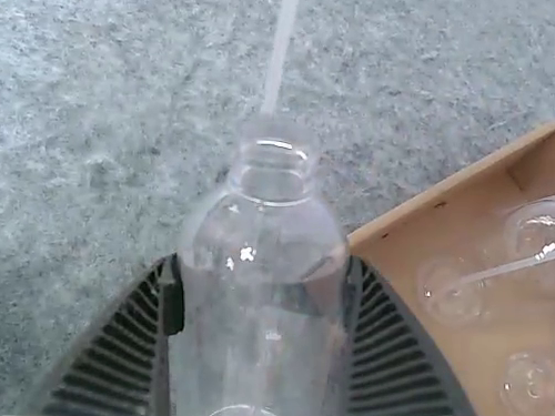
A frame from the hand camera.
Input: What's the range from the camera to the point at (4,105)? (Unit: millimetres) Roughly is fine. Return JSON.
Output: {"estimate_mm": 267}
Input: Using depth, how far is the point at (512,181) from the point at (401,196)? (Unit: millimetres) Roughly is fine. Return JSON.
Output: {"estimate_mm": 78}
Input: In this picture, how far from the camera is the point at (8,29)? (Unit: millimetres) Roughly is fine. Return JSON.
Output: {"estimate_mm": 284}
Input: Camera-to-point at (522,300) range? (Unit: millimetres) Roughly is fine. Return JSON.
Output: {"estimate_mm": 283}
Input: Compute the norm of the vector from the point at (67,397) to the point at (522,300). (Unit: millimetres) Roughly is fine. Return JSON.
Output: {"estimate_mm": 264}
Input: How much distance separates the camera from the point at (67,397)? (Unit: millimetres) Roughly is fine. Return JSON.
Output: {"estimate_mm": 86}
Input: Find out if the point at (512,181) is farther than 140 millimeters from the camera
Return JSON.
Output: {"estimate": true}
